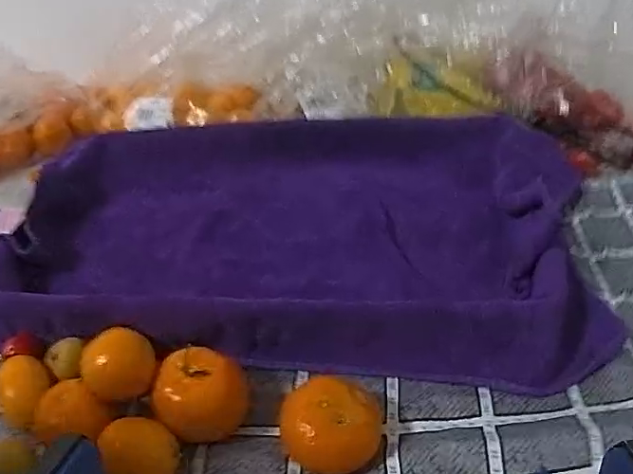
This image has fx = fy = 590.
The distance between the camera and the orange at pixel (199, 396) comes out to 236mm.
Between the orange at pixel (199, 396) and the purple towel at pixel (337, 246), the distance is 145mm.
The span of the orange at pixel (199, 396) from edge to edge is 41mm.
